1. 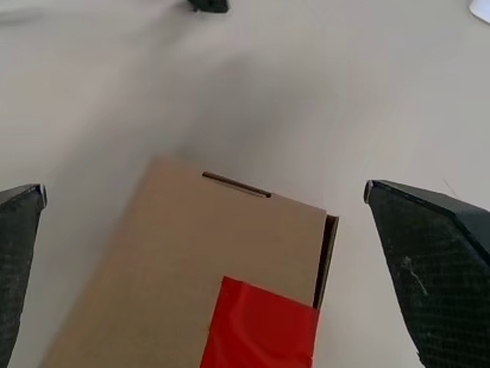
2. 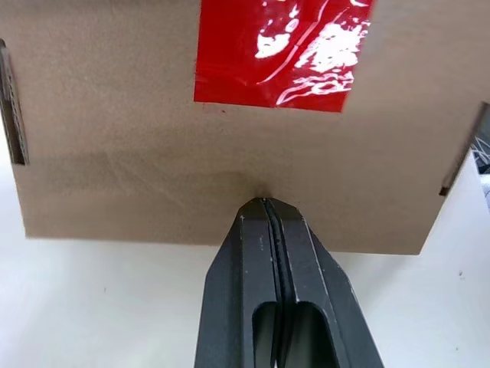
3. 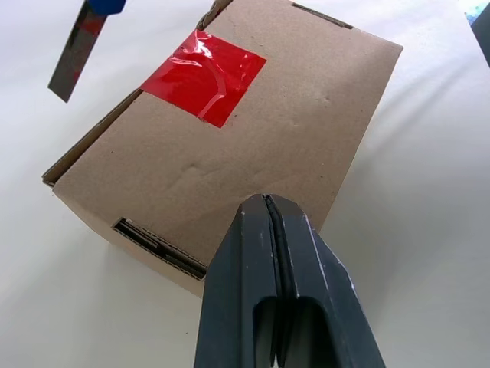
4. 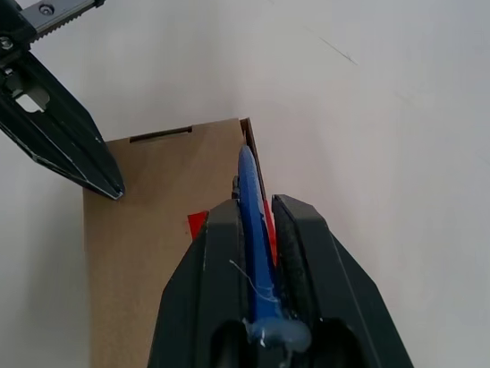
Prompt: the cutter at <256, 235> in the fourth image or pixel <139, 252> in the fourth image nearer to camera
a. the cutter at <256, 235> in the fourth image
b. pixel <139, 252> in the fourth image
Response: a

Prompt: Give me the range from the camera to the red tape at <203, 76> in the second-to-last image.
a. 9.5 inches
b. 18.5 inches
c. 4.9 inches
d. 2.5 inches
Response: c

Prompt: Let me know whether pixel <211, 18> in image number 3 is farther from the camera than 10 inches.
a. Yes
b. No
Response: b

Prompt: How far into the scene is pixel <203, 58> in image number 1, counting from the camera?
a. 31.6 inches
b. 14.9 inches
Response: b

